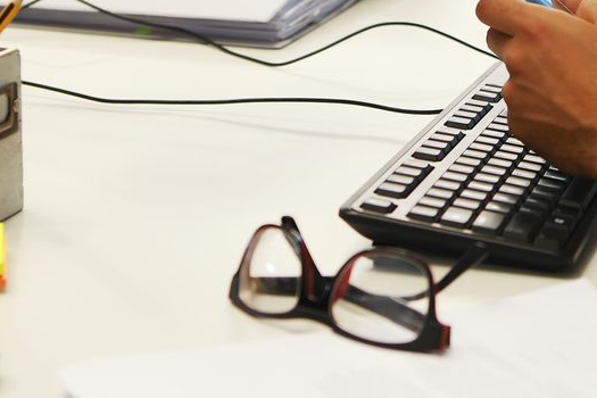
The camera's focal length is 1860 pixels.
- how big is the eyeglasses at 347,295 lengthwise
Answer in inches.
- 5 inches.
